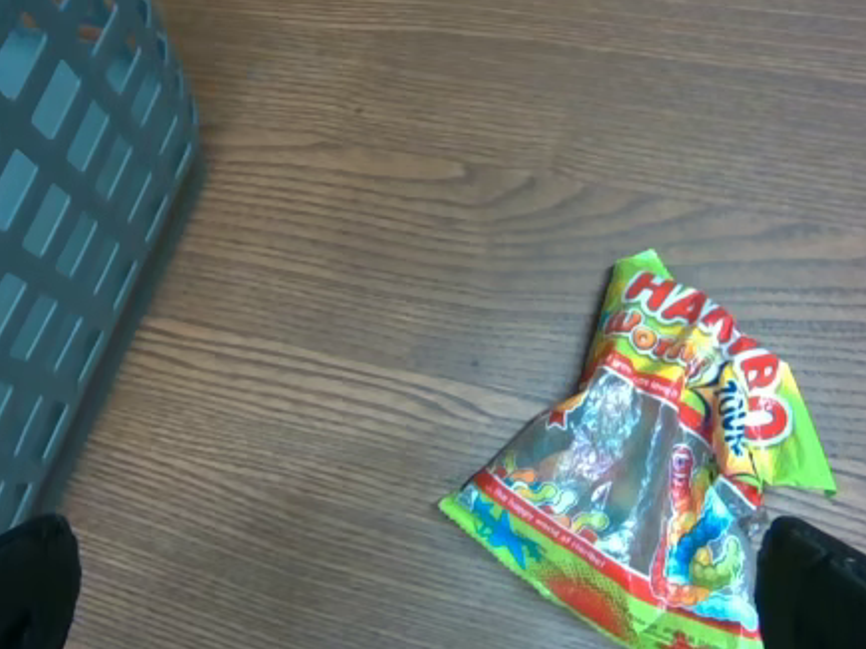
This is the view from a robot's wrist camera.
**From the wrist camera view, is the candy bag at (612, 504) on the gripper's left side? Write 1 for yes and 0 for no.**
0

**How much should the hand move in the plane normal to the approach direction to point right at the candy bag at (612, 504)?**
right: 0.084 metres, down: 0.111 metres

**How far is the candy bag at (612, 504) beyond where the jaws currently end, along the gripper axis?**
about 0.135 metres

